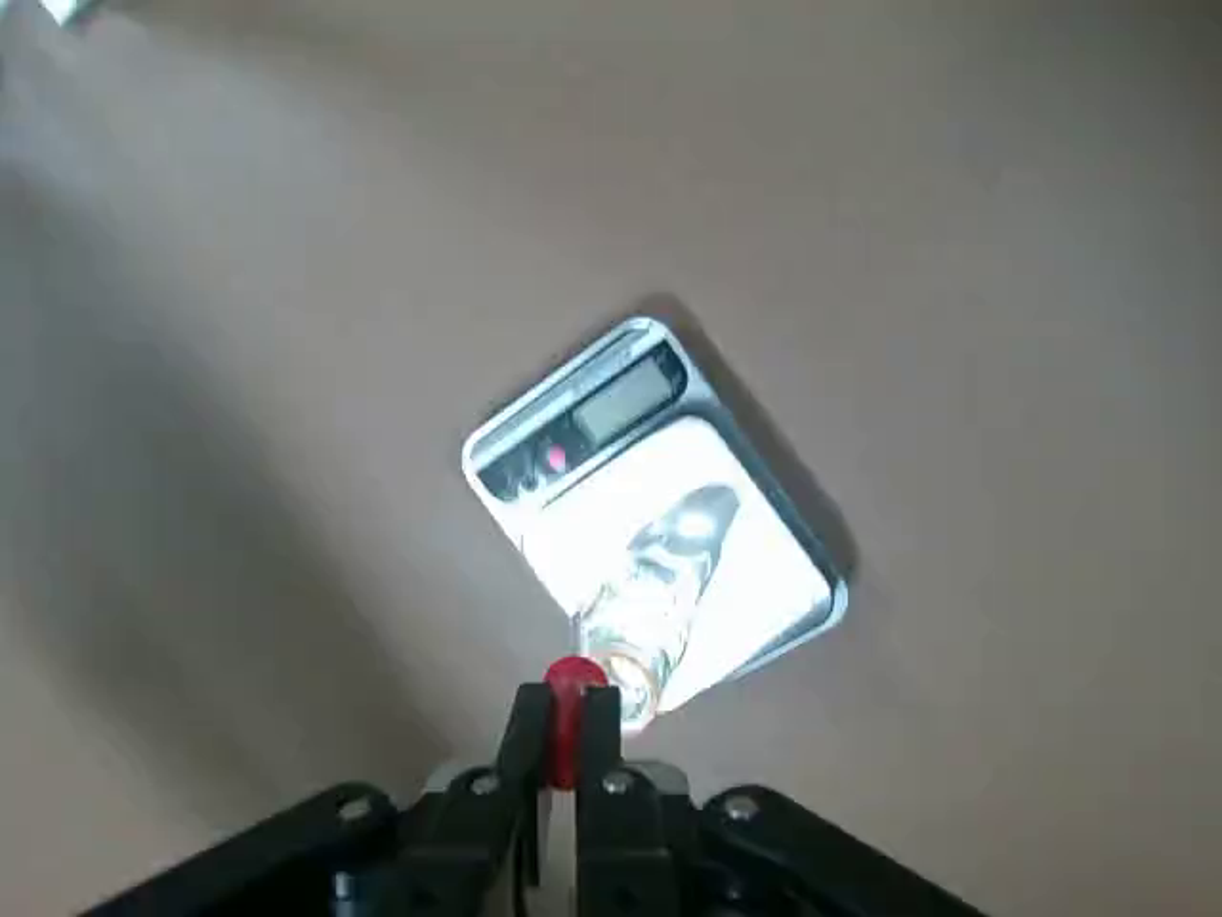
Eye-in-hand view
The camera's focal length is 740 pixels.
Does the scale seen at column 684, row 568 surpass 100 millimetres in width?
yes
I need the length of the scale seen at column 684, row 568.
205 millimetres
